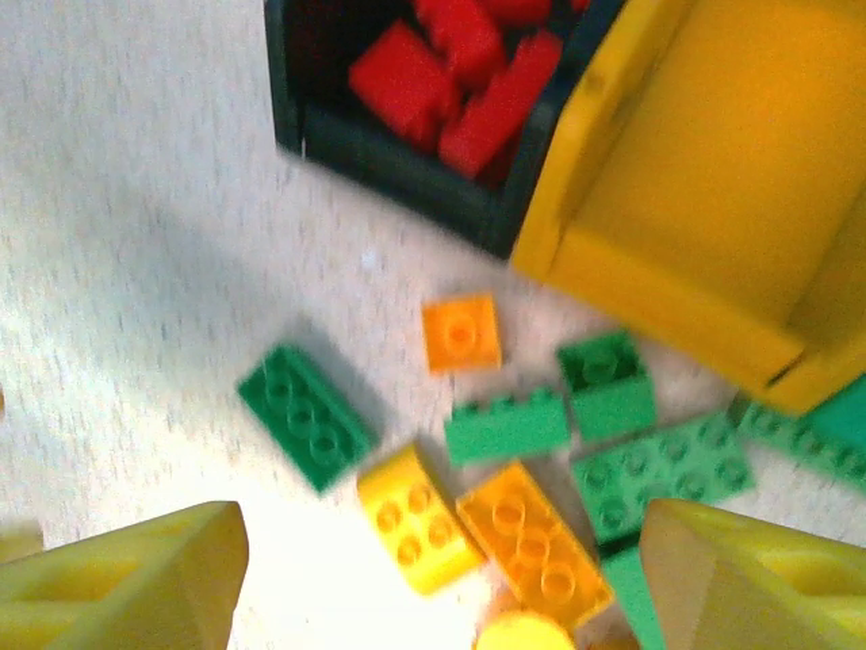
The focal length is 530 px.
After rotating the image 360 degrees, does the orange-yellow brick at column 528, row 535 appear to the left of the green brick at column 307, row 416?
no
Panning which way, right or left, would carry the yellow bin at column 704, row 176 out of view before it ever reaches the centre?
left
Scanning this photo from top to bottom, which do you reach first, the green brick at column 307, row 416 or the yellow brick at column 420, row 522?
the green brick
